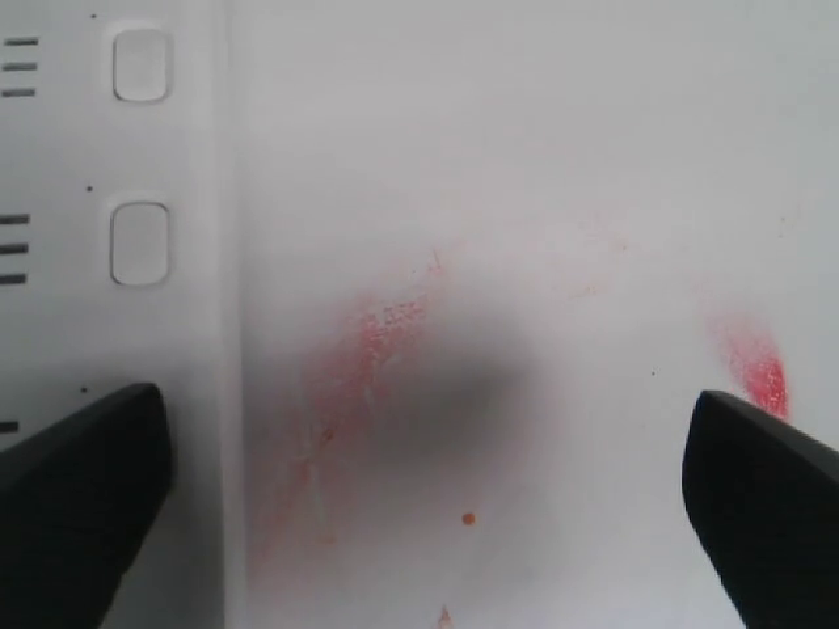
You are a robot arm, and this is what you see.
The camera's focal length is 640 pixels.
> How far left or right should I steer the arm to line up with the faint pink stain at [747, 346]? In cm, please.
8.6 cm right to line up with the faint pink stain at [747, 346].
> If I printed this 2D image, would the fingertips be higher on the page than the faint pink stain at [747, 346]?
No.
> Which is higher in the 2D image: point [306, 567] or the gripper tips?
The gripper tips are higher in the 2D image.
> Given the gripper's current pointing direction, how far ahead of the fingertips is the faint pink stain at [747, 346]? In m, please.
0.054 m from the fingertips.
